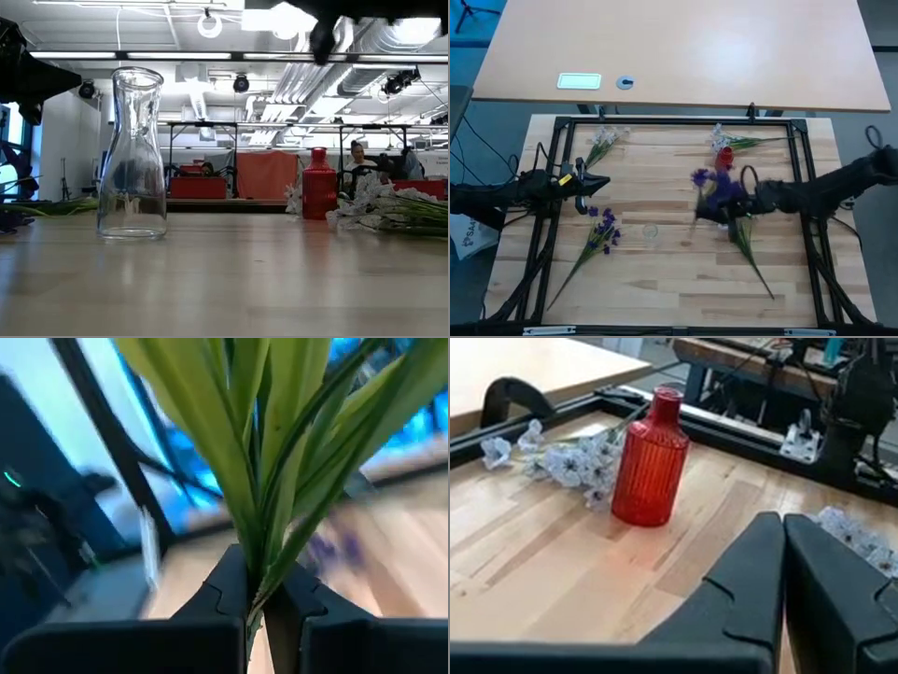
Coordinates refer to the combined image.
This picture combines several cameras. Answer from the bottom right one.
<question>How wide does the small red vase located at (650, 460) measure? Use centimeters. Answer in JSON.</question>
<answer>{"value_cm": 5.5}</answer>
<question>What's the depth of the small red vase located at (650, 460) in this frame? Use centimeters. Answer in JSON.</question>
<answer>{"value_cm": 49.1}</answer>
